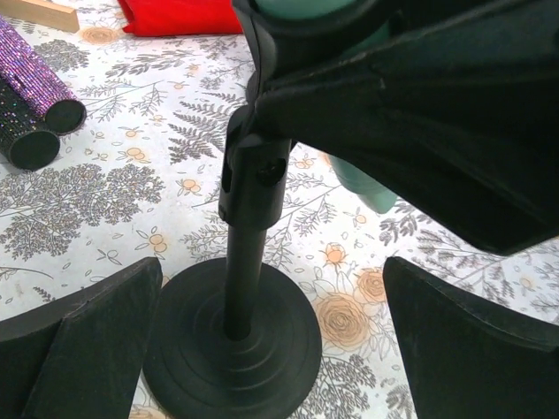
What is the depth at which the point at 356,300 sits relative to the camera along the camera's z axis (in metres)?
0.279

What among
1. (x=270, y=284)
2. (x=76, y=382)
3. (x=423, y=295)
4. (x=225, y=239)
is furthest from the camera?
(x=225, y=239)

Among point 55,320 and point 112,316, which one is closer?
point 55,320

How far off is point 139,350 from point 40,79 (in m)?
0.289

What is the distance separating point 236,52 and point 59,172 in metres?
0.262

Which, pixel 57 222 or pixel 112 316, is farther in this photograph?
pixel 57 222

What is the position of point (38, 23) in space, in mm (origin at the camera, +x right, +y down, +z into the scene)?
(-273, -211, 428)

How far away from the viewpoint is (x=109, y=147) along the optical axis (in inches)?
13.03

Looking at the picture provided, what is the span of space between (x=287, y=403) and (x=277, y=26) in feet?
0.668

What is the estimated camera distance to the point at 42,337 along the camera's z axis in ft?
0.240

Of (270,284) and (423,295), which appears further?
(270,284)

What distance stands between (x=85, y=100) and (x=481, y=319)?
0.386m

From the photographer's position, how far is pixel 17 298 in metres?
0.237

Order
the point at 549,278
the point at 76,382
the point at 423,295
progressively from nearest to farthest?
the point at 76,382 → the point at 423,295 → the point at 549,278

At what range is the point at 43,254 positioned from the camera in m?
0.258

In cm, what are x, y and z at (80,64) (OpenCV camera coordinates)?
(-20.9, -15.3, 39.8)

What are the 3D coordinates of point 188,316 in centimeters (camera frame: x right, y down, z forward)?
(-5.6, 6.6, 23.3)

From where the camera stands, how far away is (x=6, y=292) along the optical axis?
0.237 meters

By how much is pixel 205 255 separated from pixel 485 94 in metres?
0.237

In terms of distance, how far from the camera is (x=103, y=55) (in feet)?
1.359

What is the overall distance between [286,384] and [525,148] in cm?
19.2

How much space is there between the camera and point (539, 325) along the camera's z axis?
0.079 meters

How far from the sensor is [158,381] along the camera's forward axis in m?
0.212
